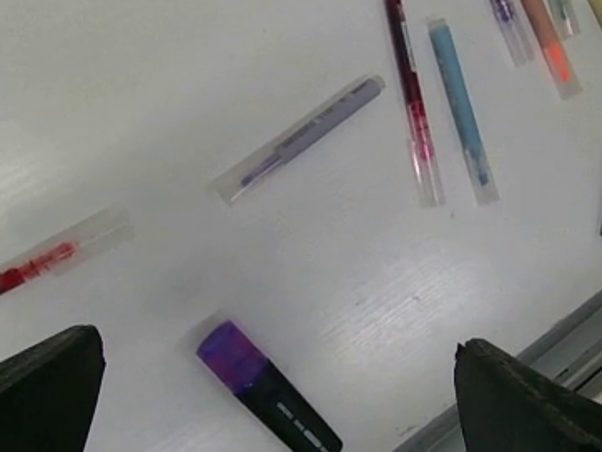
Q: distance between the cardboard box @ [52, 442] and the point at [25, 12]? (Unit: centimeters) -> Not in the image.
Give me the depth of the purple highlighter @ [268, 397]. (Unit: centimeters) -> 35.1
